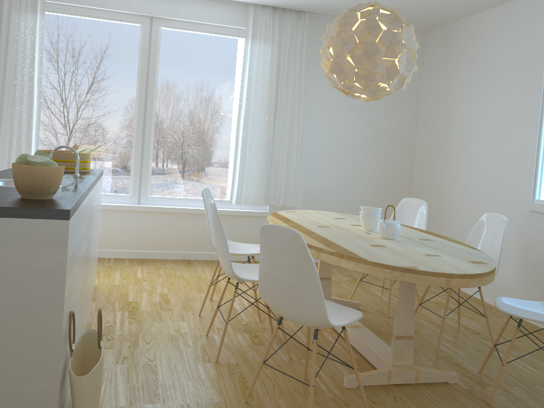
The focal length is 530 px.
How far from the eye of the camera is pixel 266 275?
2.49m

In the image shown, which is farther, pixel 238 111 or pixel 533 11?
pixel 238 111

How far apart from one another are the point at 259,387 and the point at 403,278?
0.95 m

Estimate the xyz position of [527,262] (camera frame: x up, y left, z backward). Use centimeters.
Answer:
(-47, -209, -436)

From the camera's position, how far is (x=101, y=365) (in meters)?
2.23

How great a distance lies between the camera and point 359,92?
3318mm

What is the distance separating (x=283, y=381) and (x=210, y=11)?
386 cm

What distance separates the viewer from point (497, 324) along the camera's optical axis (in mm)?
4206

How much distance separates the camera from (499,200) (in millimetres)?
4697

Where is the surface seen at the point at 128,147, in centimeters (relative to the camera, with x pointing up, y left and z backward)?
(58, 147, -537)

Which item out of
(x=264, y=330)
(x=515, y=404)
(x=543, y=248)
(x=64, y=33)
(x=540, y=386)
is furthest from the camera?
(x=64, y=33)

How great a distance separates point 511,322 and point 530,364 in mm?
906

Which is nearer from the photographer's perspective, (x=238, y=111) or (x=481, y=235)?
(x=481, y=235)

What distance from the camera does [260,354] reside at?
3.23m

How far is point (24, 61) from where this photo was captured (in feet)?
15.9

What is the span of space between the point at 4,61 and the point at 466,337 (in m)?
4.60

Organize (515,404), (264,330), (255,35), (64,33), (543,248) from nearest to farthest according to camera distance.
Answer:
(515,404) < (264,330) < (543,248) < (64,33) < (255,35)

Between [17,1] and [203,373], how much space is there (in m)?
3.91

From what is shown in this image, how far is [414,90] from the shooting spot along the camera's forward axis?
6014 mm

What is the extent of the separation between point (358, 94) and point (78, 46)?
3.12 meters

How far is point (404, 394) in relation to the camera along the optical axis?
9.34 ft

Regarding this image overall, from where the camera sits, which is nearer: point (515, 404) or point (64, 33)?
point (515, 404)

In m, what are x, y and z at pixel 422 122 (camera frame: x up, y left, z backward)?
(0.93, -1.72, -5.97)
